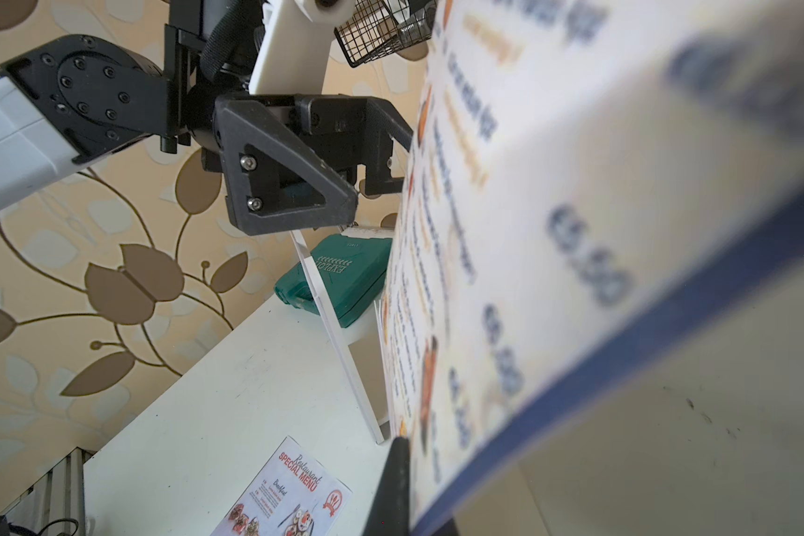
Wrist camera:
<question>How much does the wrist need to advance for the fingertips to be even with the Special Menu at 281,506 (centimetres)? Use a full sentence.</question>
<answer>The Special Menu at 281,506 lies ahead of the gripper tips, along the gripper axis, by 15.3 cm.</answer>
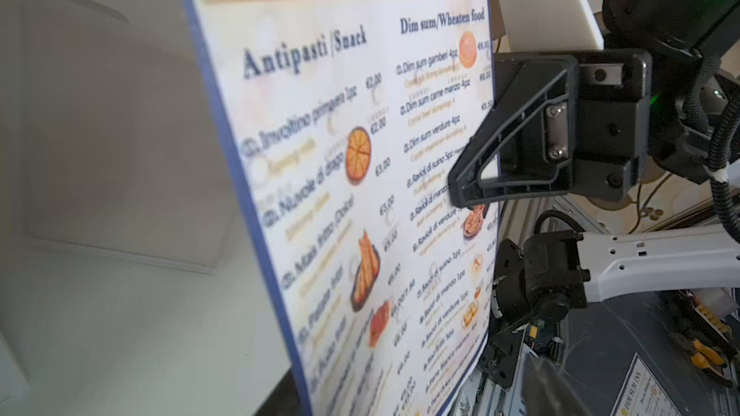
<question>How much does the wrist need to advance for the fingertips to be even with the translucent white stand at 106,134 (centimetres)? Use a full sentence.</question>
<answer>The translucent white stand at 106,134 lies ahead of the gripper tips, along the gripper axis, by 19.6 cm.</answer>
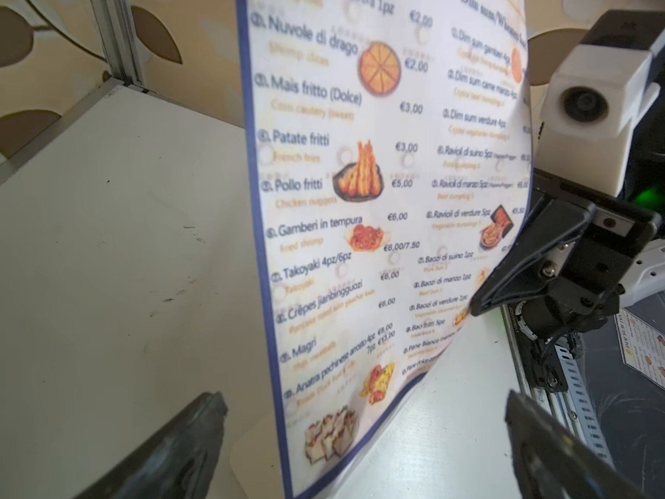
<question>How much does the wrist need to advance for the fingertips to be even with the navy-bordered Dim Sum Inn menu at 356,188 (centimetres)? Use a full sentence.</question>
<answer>The navy-bordered Dim Sum Inn menu at 356,188 lies ahead of the gripper tips, along the gripper axis, by 4.4 cm.</answer>
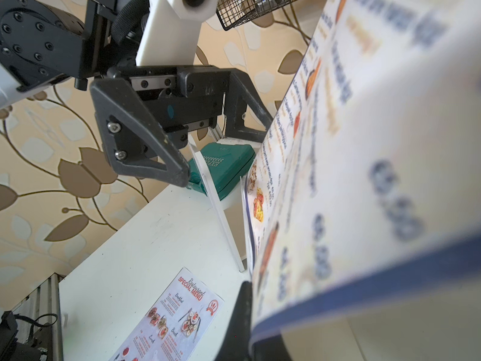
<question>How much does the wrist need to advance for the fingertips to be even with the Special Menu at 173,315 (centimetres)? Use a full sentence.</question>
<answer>The Special Menu at 173,315 lies ahead of the gripper tips, along the gripper axis, by 16.5 cm.</answer>
